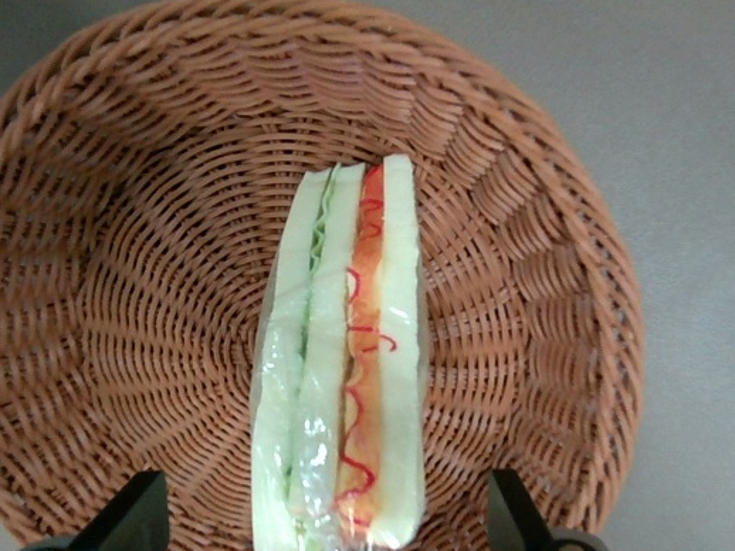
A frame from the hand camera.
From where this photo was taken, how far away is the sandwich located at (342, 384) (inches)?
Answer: 6.4 in
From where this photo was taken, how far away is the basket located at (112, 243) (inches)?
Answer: 10.5 in
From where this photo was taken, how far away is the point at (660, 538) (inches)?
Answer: 10.7 in
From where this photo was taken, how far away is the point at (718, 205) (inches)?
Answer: 9.4 in
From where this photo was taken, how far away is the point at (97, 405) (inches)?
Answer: 11.3 in
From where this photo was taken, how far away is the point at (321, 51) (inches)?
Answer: 8.0 in
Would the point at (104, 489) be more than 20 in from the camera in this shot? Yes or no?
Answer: no
